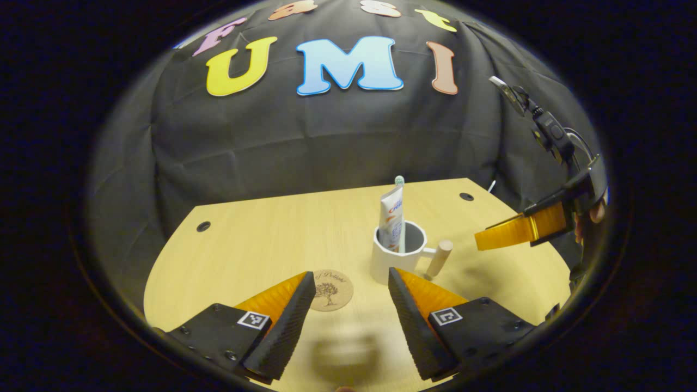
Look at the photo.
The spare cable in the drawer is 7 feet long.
Quick one: depth of the cup at (393, 255)? Roughly is fine.
0.22 m

Distance of the spot at pixel (297, 237) from the lens? Roughly is fine.
0.39 m

Which is closer to the camera if you compare the spot at pixel (257, 310) and the spot at pixel (438, 232)?
the spot at pixel (257, 310)

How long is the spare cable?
7 feet

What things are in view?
Table, mug, toothpaste tube, coaster, letters, dark curtain, grippers

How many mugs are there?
There is one mug.

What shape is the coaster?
Round

